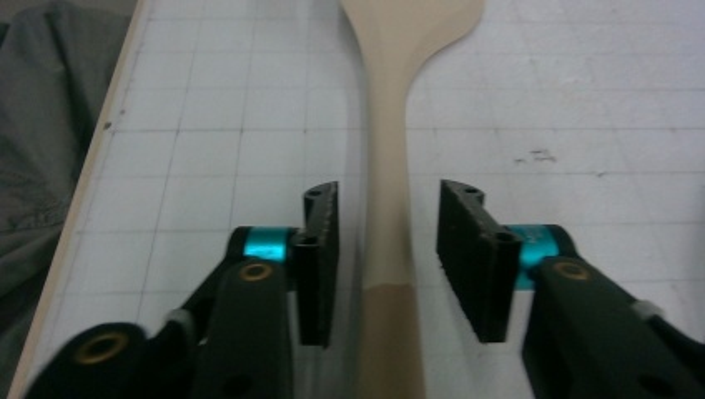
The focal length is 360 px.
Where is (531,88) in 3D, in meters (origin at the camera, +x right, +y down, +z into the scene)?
(0.073, -0.045, 0.147)

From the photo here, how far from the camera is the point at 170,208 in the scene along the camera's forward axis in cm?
12.1

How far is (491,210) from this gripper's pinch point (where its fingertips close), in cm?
4.0

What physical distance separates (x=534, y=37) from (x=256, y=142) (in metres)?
0.129

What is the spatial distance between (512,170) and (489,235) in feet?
0.230

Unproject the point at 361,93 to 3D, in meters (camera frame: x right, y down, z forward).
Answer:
(0.004, -0.041, 0.141)

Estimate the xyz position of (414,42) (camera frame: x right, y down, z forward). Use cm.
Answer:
(2.5, -6.3, 14.5)

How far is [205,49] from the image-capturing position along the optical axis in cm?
15.1

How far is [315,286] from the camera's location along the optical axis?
70 mm

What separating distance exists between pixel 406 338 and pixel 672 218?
10.9 centimetres

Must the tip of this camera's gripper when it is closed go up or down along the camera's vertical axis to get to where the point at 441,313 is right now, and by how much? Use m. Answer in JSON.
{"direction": "down", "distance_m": 0.028}

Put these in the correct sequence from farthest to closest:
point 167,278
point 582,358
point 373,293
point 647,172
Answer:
point 647,172 → point 167,278 → point 373,293 → point 582,358

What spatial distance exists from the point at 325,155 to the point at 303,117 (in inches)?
0.74

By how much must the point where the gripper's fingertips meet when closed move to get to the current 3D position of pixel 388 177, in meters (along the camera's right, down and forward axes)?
(0.002, -0.013, -0.007)

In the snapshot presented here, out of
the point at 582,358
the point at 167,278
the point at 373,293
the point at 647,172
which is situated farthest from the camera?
the point at 647,172

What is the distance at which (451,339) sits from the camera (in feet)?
0.347

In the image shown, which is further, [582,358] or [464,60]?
[464,60]

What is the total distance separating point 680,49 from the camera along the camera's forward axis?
159 millimetres

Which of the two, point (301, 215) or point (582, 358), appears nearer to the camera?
point (582, 358)

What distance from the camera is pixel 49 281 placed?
0.110 m

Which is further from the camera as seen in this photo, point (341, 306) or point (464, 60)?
point (464, 60)

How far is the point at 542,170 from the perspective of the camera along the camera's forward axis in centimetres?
13.1

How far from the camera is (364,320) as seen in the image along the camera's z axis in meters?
0.086

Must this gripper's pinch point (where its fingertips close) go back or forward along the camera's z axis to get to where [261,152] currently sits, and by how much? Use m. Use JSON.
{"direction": "forward", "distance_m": 0.018}

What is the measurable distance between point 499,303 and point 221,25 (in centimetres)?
15.5

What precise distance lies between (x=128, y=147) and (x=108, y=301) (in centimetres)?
5.5

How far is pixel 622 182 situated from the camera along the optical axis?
130 millimetres
